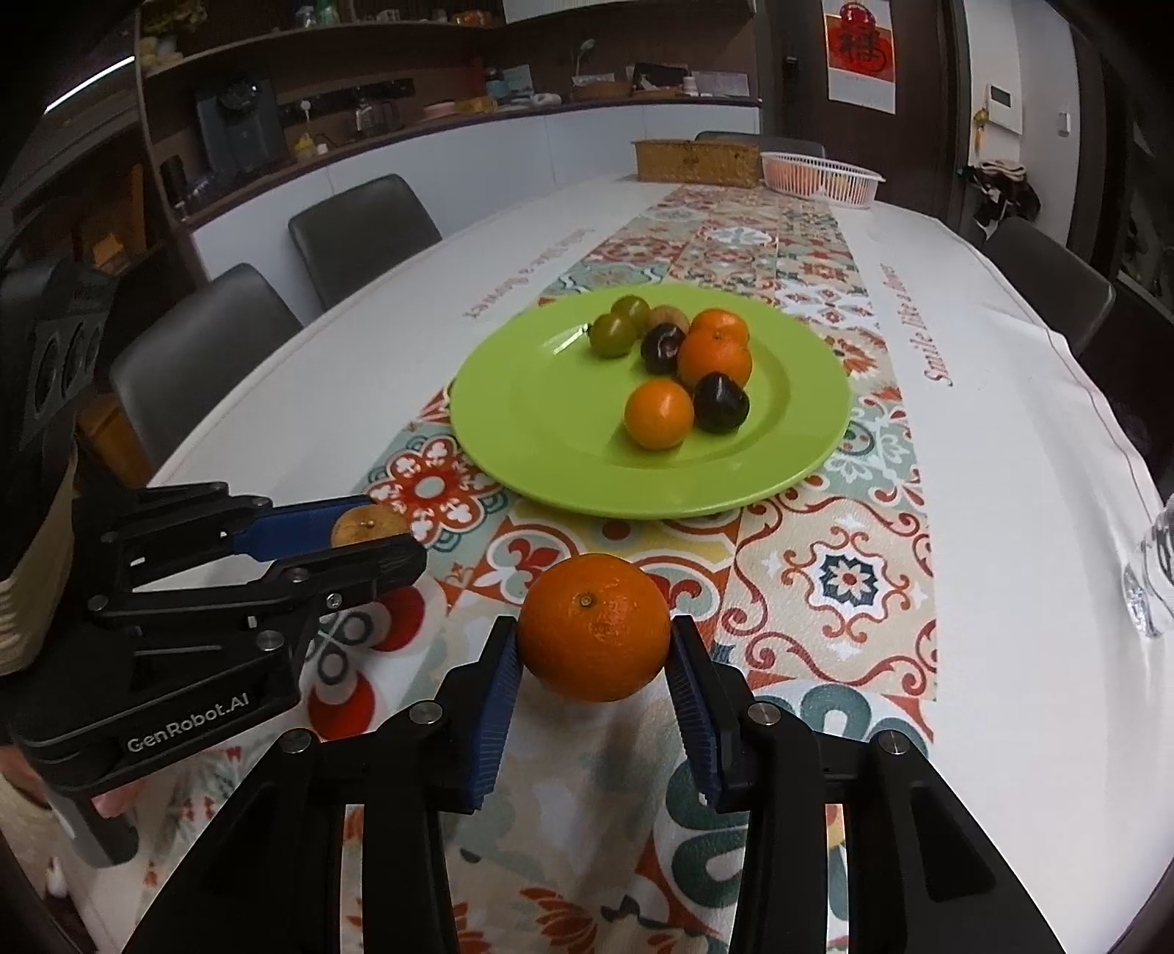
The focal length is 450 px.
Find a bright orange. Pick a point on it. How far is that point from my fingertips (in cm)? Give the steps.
Where the fingertips would meet: pixel (598, 630), depth ≈ 12.9 cm
Bright orange: pixel (595, 637), depth ≈ 9.9 cm
Ahead = object depth - fingertip depth = 9.9 - 12.9 = -3.0 cm
Right of the fingertips ≈ -0.1 cm
Down from the fingertips ≈ -0.7 cm
Distance = √(ahead² + right² + down²) = √((-3.0)² + (-0.1)² + (-0.7)²) = 3.1 cm
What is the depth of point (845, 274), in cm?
36.5
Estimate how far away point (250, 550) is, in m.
0.124
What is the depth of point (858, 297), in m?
0.328
